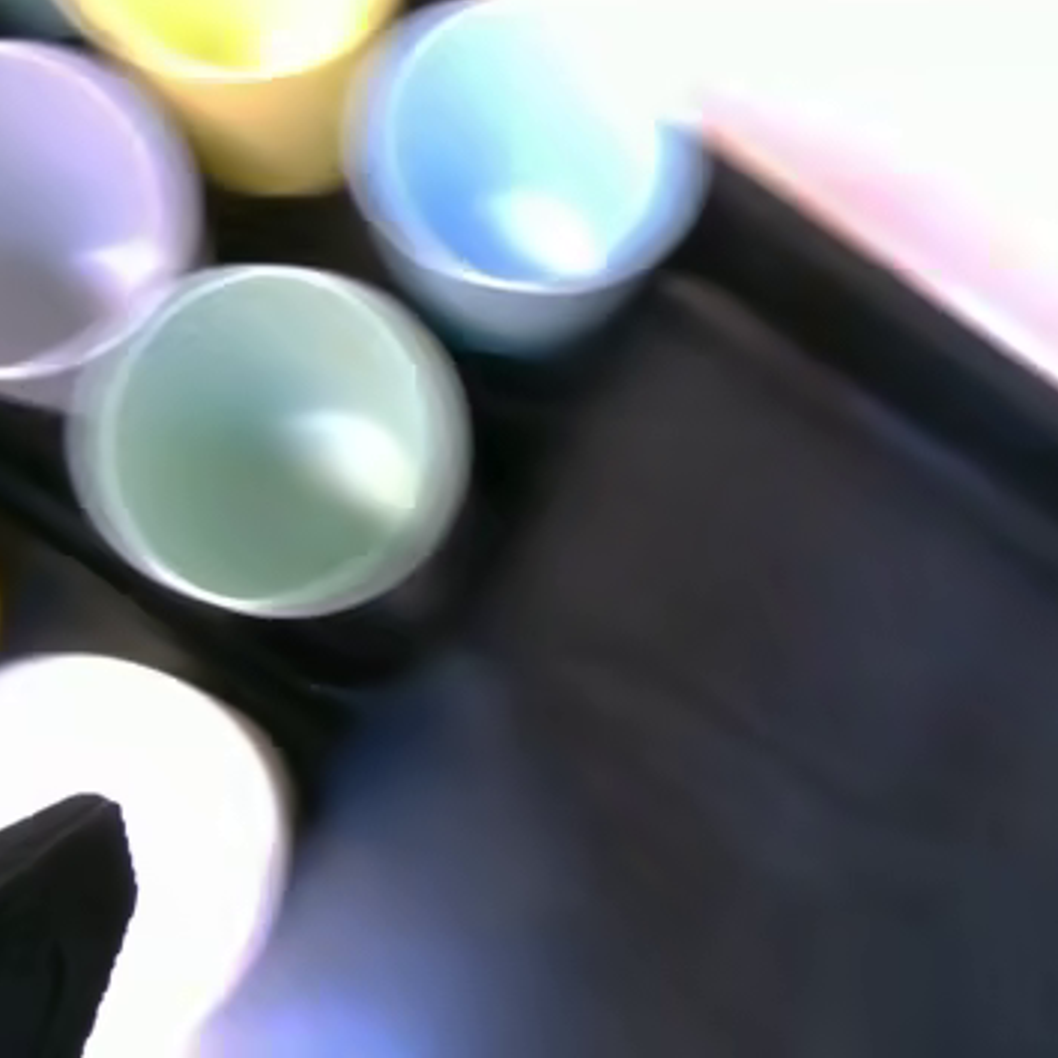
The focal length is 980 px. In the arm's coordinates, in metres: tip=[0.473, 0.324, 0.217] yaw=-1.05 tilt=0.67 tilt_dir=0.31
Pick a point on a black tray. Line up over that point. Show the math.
Black tray: pixel (841, 644)
Where the gripper would land: (500, 746)
Gap right in the image ≈ 0.105 m
Gap up in the image ≈ 0.033 m
Image right, in the arm's axes = (cos(yaw), sin(yaw)) = (cos(-1.05), sin(-1.05)) = (0.498, -0.867)
Image up, in the arm's axes = (-sin(yaw), cos(yaw)) = (0.867, 0.498)
Move = gap right · image right + gap up · image up = 0.105 · (0.498, -0.867) + 0.033 · (0.867, 0.498) = (0.081, -0.075) m
New position = tip + move = (0.473, 0.324) + (0.081, -0.075) = (0.554, 0.249) m
Distance to move = √(0.081² + (-0.075)²) = 0.110 m
Lined up before the move (within 0.02 m)? 0.110 ≥ 0.02, so no
